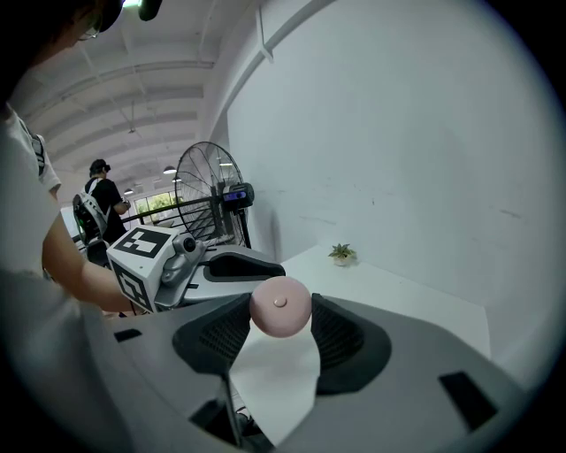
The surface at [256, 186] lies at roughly 111.7 cm from the camera.
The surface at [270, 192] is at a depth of 96.2 cm.
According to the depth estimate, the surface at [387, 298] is 32.0 cm from the camera.
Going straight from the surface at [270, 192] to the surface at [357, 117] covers 71.5 cm.
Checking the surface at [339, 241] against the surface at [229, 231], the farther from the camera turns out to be the surface at [229, 231].
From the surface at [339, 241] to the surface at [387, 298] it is 32.3 cm.
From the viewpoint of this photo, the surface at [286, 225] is 90.5 cm away.
